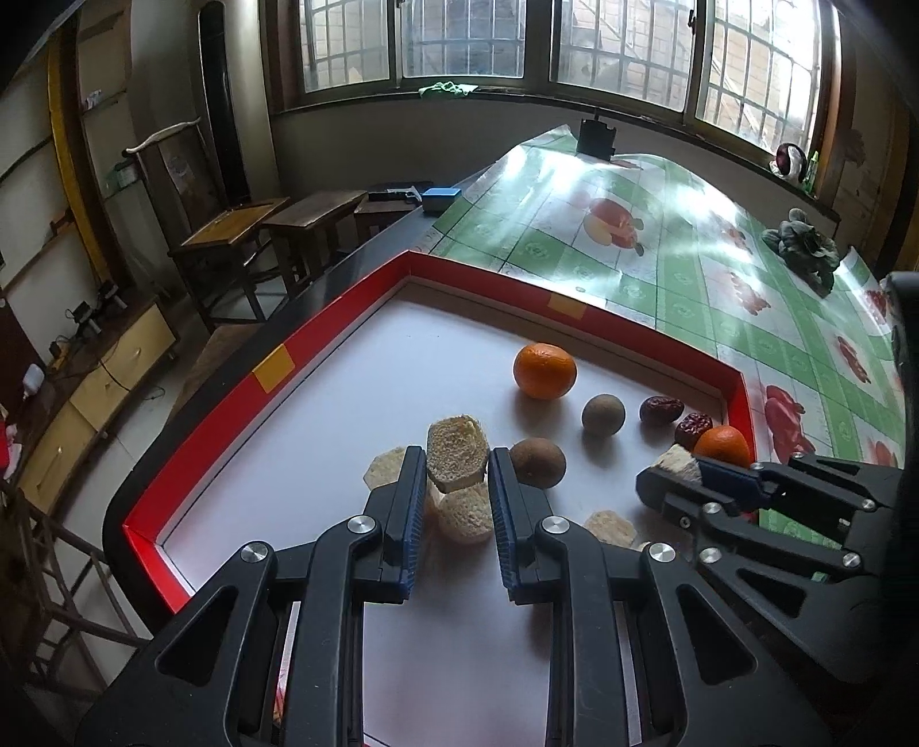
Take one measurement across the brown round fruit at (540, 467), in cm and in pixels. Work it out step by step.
True span ≈ 2.3 cm
Edge pixels: (530, 437), (548, 487)
Apparent span = √((548 - 530)² + (487 - 437)²) = 53 px
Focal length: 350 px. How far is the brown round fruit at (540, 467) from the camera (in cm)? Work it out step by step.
Distance = focal length · true span / apparent span = 350 · 2.3 / 53 = 15.2 cm
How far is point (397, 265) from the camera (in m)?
0.250
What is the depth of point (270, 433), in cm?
17.5
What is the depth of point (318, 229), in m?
1.097
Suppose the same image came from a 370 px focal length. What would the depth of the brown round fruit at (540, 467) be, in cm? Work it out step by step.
Distance = focal length · true span / apparent span = 370 · 2.3 / 53 = 16.1 cm
